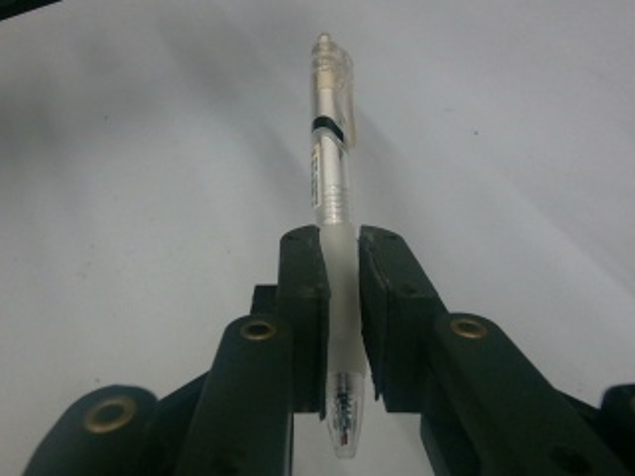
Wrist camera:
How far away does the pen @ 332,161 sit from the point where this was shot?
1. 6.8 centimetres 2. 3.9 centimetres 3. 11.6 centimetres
3. 11.6 centimetres
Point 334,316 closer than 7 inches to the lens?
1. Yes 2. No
1. Yes
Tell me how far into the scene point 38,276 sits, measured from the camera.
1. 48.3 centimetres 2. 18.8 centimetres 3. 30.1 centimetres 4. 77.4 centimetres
2. 18.8 centimetres
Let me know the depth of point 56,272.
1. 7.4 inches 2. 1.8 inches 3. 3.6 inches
1. 7.4 inches
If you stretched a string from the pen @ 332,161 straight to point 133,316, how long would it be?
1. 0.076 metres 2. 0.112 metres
2. 0.112 metres
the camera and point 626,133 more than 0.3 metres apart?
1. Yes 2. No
2. No
